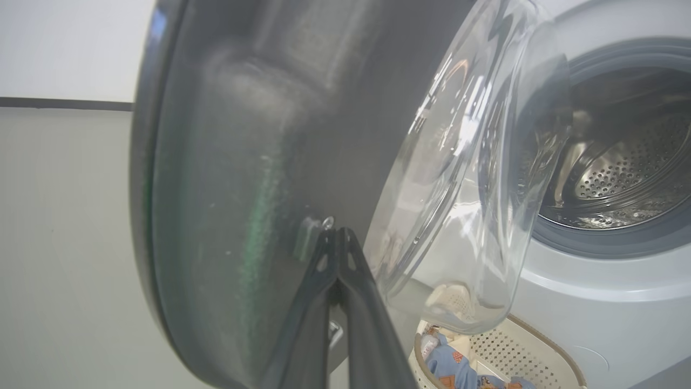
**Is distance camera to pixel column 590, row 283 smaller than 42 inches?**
Yes.

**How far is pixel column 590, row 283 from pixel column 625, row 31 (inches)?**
Around 16.0 inches.

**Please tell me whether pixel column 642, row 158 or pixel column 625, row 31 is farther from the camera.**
Pixel column 642, row 158.

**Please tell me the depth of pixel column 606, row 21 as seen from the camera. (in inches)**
Around 12.5 inches.

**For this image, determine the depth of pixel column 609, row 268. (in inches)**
Around 17.3 inches.

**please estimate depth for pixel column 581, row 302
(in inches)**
Around 18.5 inches.

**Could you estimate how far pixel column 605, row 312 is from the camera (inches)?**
Around 17.9 inches.

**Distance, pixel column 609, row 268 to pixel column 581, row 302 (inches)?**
Around 3.2 inches.

